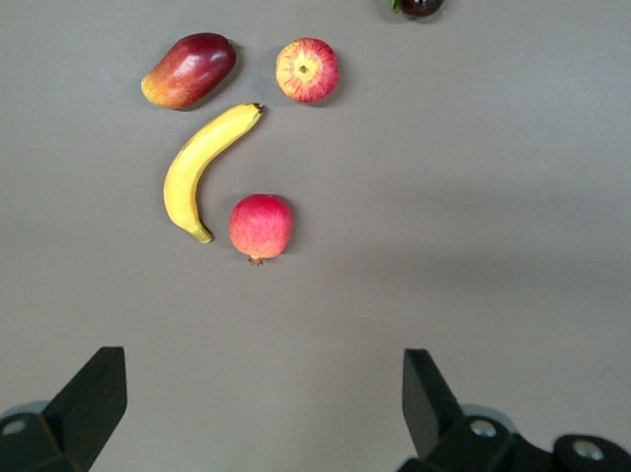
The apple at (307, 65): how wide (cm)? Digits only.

6.8

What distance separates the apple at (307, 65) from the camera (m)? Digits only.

0.523

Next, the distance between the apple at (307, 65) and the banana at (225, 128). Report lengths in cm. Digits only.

12.5

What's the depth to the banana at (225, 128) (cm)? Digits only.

57.0

